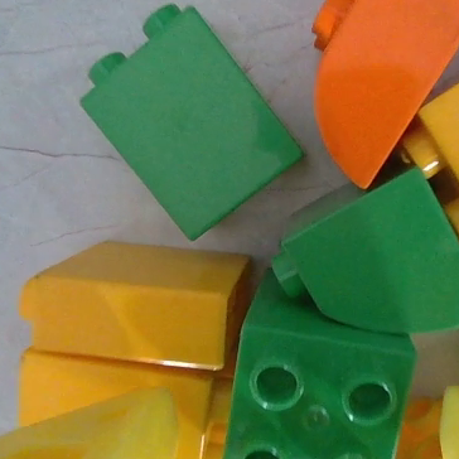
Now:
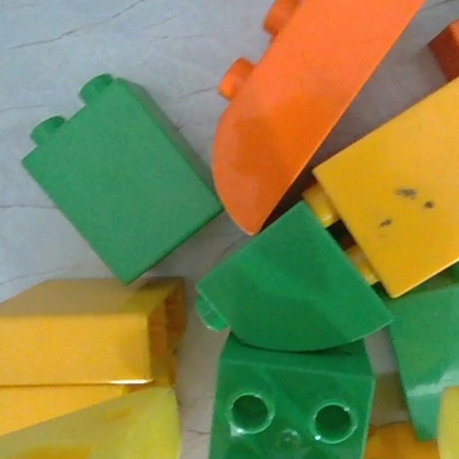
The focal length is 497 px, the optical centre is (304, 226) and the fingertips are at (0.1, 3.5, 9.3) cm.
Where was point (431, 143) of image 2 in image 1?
out of view
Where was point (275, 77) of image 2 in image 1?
[380, 2]
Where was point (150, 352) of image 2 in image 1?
[225, 333]
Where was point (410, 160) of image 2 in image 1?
out of view
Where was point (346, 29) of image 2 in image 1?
out of view
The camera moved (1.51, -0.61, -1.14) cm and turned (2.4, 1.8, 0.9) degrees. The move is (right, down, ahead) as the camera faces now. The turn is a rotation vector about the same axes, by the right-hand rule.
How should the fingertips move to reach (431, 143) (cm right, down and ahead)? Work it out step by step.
Match in image 1: out of view, so can't triangulate
Depth ~ 9.7 cm
Right of the camera = (x - centre x) * depth / focal length = (431 - 304) * 9.7 / 497 = 2.5 cm
Down from the camera = (y - centre y) * depth / focal length = (143 - 226) * 9.7 / 497 = -1.6 cm
From the fingertips = (right, down, depth) - fingertips = (2.5, -1.6, 9.7) - (0.1, 3.5, 9.3) = (2.4, -5.1, 0.4) cm
Between the fingers? no
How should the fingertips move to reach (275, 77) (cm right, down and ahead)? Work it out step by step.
Match in image 1: (380, 2)
Lens distortion: small
Corrected for the turn = (380, 2) rotated by (-2.4, -1.8, -0.9) degrees = (360, 26)
Shift in x = 360 - 275 = 85 px
Pixels from centre = 360 - 304 = 56 px
Depth = (focal length * move right - pixels from centre * move ahead) / shift = (497 * 1.51 - 56 * (-1.14)) / 85 = (750.47 - (-63.84)) / 85 = 814.31 / 85 = 9.6 cm
Right of the camera = (x - centre x) * depth / focal length = (275 - 304) * 9.6 / 497 = -0.6 cm
Down from the camera = (y - centre y) * depth / focal length = (77 - 226) * 9.6 / 497 = -2.9 cm
From the fingertips = (right, down, depth) - fingertips = (-0.6, -2.9, 9.6) - (0.1, 3.5, 9.3) = (-0.7, -6.4, 0.3) cm
Between the fingers? no
